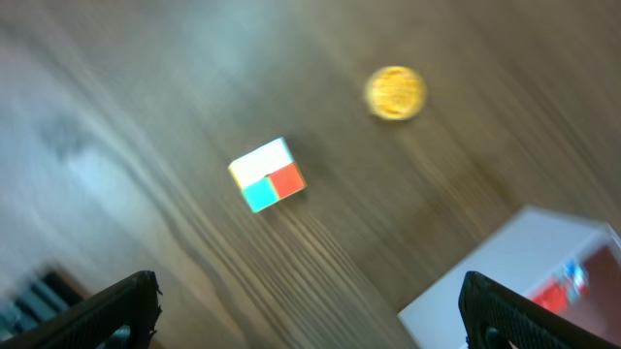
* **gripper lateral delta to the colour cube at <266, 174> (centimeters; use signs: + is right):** -3.8
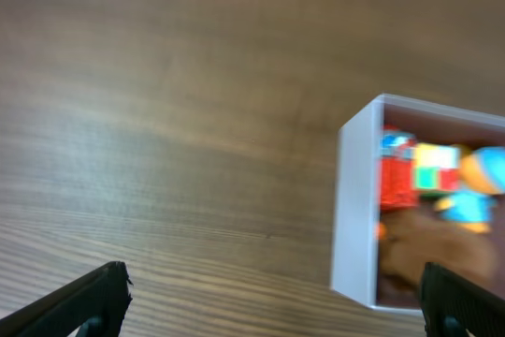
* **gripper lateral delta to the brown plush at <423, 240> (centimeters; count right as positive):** 14.3
